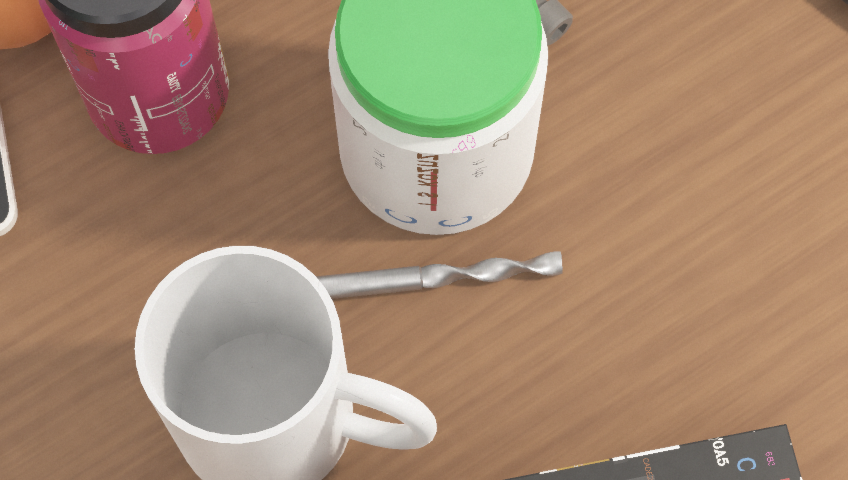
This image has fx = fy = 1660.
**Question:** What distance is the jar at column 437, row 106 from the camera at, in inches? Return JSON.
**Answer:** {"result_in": 23.9}

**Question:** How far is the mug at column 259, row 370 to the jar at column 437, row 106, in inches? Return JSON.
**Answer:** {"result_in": 5.8}

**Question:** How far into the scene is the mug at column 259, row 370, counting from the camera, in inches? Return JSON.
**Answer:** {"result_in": 26.9}

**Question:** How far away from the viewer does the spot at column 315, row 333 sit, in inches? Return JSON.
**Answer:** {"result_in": 26.0}

